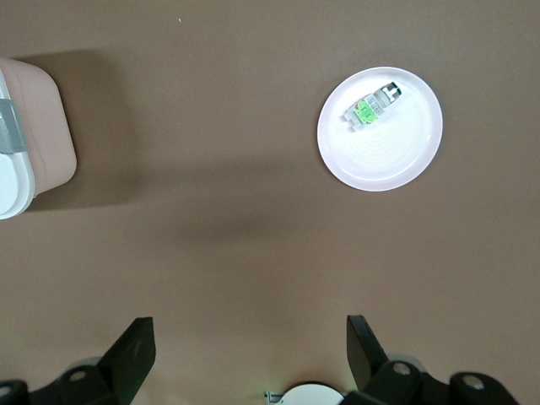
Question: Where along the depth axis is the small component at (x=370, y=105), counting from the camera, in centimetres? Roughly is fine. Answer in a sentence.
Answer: The estimated depth of the small component at (x=370, y=105) from the camera is 47 cm.

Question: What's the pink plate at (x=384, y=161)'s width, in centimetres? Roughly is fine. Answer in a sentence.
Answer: The physical width of the pink plate at (x=384, y=161) comes out to 19 cm.

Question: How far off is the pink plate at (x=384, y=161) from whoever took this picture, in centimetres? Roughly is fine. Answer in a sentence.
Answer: In this image, the depth of the pink plate at (x=384, y=161) is roughly 52 cm.

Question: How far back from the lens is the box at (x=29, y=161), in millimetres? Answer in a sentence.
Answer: From the lens, the box at (x=29, y=161) is about 439 mm away.

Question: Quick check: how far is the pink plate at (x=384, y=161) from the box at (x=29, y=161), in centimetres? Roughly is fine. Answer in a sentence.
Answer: The distance separating the pink plate at (x=384, y=161) and the box at (x=29, y=161) is roughly 51 cm.

